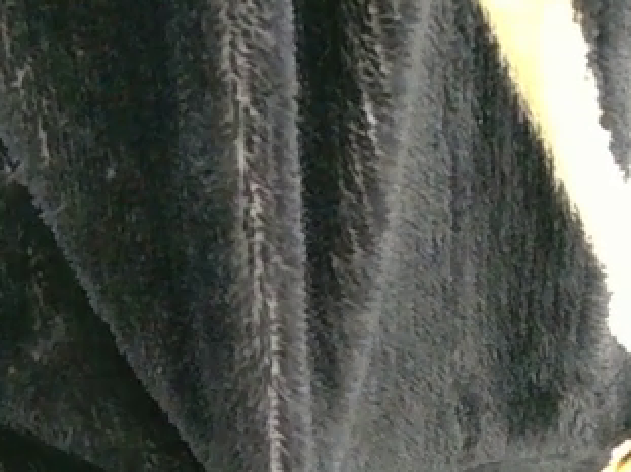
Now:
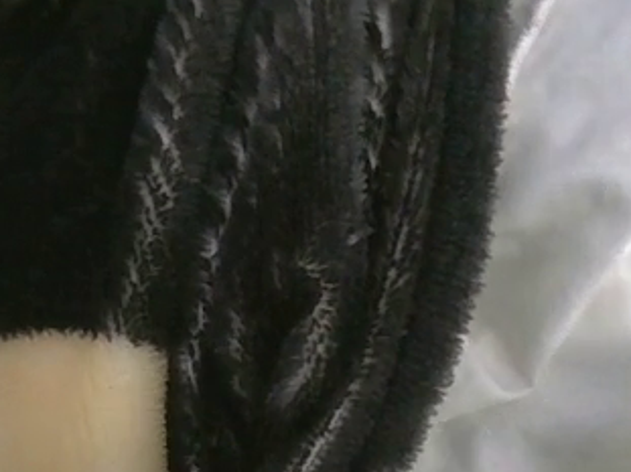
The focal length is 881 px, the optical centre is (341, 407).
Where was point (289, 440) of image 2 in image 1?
moved
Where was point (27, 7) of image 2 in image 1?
out of view
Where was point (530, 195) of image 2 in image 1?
out of view
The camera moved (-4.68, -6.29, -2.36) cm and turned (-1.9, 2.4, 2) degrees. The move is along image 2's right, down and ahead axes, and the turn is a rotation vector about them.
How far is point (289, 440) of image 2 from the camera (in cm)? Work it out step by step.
In image 1: it moved, so can't triangulate
Estimated depth: about 11.8 cm
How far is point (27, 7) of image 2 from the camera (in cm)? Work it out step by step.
In image 1: out of view, so can't triangulate
Estimated depth: about 12.5 cm
